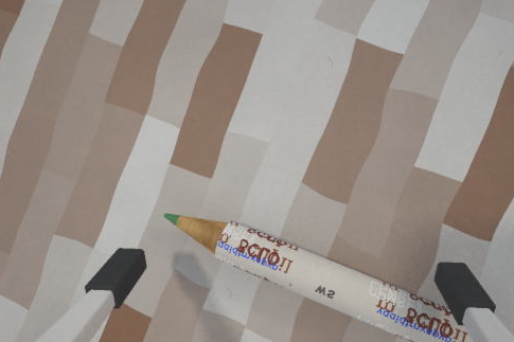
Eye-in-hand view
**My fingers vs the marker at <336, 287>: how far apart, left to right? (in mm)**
right: 16mm

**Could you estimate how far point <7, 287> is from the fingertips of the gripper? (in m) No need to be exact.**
roughly 0.13m

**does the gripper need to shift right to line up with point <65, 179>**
no

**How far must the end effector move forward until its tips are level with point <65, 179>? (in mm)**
roughly 39mm

